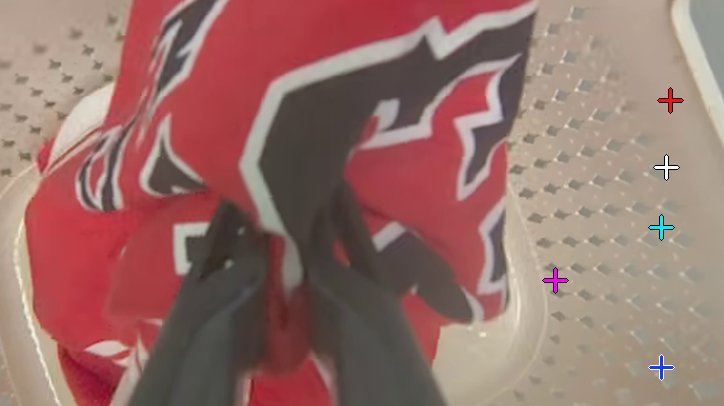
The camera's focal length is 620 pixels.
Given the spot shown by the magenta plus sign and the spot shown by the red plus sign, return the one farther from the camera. The spot shown by the magenta plus sign is the more distant one.
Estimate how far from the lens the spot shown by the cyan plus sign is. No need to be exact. I'd estimate 27 cm.
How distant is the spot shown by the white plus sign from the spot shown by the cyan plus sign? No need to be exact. 3 cm
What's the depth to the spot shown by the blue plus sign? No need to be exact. I'd estimate 27 cm.
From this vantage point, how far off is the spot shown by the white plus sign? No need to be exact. Maybe 25 cm.
